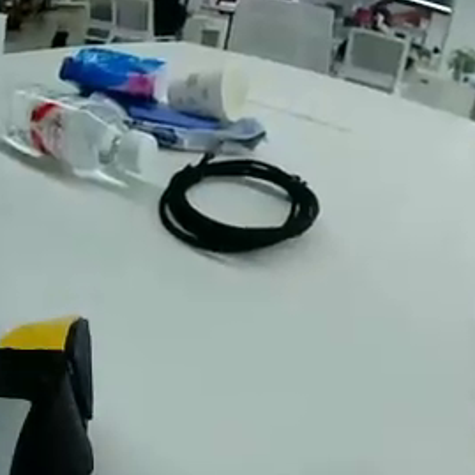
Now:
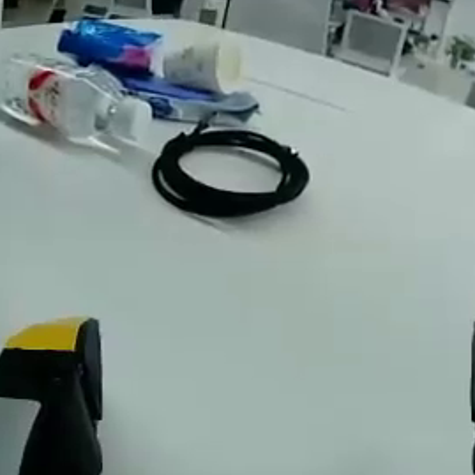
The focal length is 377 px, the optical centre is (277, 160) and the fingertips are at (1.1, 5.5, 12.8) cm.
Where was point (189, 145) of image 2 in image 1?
[196, 177]
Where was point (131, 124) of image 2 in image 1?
[136, 157]
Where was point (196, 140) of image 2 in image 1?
[203, 171]
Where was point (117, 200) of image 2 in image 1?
[121, 234]
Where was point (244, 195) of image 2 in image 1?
[253, 229]
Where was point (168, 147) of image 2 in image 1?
[175, 179]
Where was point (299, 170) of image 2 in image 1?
[308, 200]
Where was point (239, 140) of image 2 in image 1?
[246, 169]
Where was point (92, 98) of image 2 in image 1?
[96, 130]
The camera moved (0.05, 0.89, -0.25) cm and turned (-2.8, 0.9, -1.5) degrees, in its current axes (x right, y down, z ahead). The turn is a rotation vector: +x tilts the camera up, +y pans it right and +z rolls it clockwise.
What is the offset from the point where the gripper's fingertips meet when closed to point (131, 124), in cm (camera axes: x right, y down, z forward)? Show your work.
Same point in image 1: (136, 157)
Lens distortion: too large to triangulate
Depth ≈ 28.0 cm
Right of the camera ≈ -11.5 cm
Down from the camera ≈ -2.9 cm
Offset = (right, down, depth) - fingertips = (-11.5, -2.9, 28.0) - (1.1, 5.5, 12.8) = (-12.6, -8.4, 15.2) cm
If I closed now, would that point be between the fingertips? no
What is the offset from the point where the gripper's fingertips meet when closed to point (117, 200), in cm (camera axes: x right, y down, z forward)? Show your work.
Same point in image 1: (121, 234)
Lens distortion: too large to triangulate
Depth ≈ 23.5 cm
Right of the camera ≈ -10.7 cm
Down from the camera ≈ 2.7 cm
Offset = (right, down, depth) - fingertips = (-10.7, 2.7, 23.5) - (1.1, 5.5, 12.8) = (-11.8, -2.8, 10.7) cm
If I closed now, would that point be between the fingertips? no
